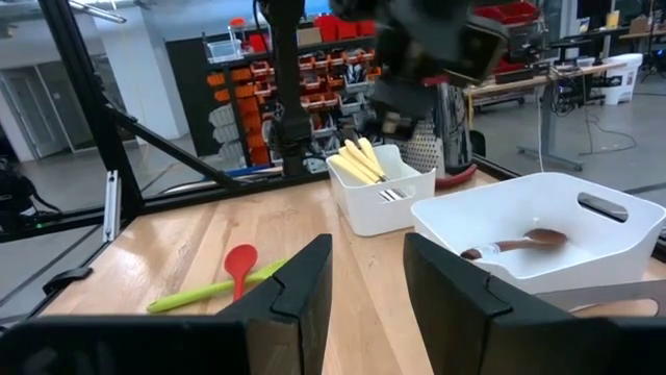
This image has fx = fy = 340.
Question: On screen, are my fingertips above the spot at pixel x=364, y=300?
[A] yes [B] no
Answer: [A] yes

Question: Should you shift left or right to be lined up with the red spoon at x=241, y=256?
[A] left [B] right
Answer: [A] left

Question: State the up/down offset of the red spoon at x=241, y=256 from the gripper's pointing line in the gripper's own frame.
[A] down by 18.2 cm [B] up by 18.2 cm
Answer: [A] down by 18.2 cm

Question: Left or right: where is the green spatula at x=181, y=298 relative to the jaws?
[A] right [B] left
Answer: [B] left

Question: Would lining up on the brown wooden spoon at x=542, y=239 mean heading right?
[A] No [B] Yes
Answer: [B] Yes

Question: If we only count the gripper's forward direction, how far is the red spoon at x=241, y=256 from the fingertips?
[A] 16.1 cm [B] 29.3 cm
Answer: [B] 29.3 cm

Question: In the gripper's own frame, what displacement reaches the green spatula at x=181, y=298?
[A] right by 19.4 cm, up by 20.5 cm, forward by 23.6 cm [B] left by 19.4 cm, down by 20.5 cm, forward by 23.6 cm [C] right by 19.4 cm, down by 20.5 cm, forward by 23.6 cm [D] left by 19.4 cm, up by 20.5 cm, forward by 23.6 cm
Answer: [B] left by 19.4 cm, down by 20.5 cm, forward by 23.6 cm

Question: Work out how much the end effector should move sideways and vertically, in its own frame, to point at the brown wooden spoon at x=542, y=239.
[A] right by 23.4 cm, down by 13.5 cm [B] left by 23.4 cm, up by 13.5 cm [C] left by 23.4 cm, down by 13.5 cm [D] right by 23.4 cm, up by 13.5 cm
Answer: [A] right by 23.4 cm, down by 13.5 cm

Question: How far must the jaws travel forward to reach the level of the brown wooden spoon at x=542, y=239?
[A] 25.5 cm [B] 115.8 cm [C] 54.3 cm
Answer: [A] 25.5 cm

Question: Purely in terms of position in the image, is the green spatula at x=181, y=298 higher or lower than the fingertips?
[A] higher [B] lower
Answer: [B] lower

